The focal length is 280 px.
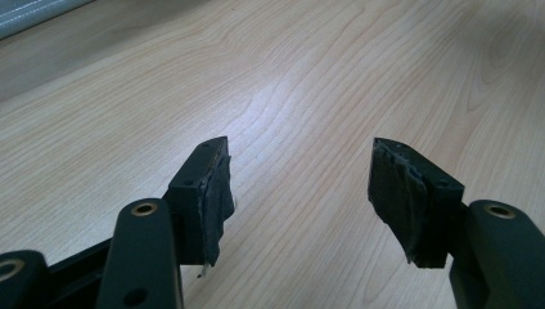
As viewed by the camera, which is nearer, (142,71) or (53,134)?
(53,134)

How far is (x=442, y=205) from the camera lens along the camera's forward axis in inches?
2.83

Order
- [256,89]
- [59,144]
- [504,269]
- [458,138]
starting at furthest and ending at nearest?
[458,138], [256,89], [59,144], [504,269]

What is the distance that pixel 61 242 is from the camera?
13.0cm

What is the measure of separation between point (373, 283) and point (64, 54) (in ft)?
0.744

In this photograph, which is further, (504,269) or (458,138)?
(458,138)

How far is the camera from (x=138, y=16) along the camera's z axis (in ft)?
0.627

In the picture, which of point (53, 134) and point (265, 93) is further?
point (265, 93)

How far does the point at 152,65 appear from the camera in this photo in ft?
0.587

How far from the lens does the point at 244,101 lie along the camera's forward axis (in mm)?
185

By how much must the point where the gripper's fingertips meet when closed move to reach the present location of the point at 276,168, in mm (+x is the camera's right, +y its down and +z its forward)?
(-7, 6, 60)

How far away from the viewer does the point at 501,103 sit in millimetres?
251

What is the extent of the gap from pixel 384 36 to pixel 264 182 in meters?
0.180

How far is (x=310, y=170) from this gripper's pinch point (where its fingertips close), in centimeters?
6.7

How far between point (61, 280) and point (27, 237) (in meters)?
0.094

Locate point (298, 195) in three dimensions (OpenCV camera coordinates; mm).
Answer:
(16, 24, 168)

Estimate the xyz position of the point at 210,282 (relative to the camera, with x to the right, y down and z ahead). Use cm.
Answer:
(-3.1, 6.4, 13.8)

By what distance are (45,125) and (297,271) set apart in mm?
157

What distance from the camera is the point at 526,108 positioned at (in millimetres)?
257

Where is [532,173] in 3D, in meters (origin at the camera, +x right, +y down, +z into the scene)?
(0.212, 0.015, 0.226)

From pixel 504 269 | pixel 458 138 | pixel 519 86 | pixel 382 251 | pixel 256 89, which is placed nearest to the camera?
pixel 504 269

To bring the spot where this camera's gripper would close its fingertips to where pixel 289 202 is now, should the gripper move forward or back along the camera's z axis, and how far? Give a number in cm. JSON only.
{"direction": "forward", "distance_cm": 5.4}

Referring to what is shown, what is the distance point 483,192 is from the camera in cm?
20.5

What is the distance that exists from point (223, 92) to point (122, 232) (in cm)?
13.5

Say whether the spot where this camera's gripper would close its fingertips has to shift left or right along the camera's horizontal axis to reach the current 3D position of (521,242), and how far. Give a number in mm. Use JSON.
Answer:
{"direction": "right", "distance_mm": 43}

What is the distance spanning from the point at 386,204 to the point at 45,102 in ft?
0.592

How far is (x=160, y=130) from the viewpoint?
6.41 inches
